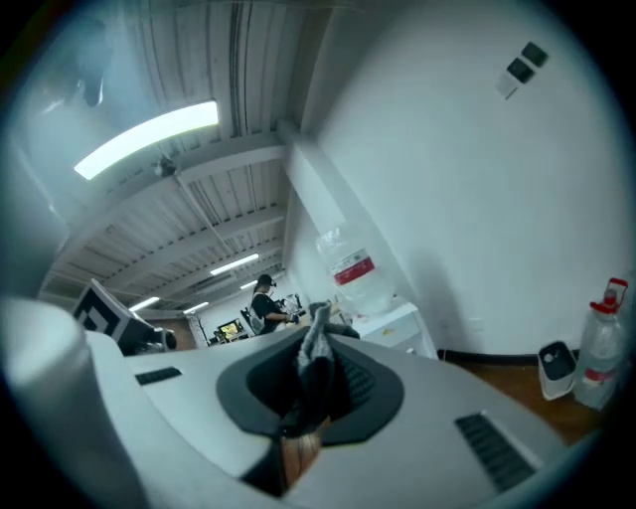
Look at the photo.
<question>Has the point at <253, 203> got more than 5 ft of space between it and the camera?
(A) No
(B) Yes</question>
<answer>(B)</answer>
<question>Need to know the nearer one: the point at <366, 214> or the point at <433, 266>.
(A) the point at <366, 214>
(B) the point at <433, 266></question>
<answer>(B)</answer>
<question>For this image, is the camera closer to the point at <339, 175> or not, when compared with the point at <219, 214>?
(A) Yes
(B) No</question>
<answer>(A)</answer>
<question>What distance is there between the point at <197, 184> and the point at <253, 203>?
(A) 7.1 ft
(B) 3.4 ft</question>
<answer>(B)</answer>
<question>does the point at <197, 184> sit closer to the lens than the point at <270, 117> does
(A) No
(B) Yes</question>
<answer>(A)</answer>
